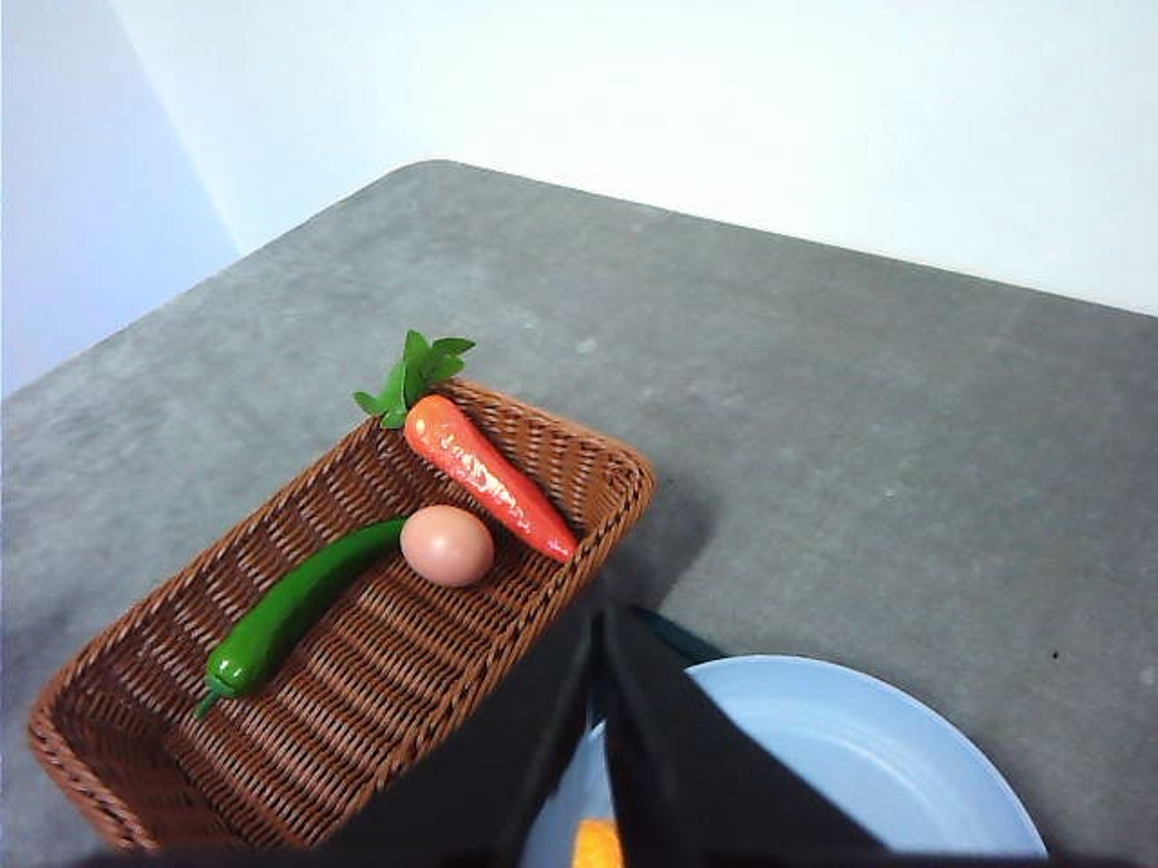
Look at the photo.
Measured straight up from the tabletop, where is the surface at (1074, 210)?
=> 2.5 inches
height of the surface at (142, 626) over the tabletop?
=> 2.4 inches
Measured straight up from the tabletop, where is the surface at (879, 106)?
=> 4.6 inches
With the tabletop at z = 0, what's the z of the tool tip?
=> 10.6 inches
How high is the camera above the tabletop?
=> 14.7 inches
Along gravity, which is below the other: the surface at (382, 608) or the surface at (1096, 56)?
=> The surface at (382, 608)
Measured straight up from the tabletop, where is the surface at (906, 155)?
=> 3.3 inches
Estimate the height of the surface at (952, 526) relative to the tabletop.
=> 0.0 inches
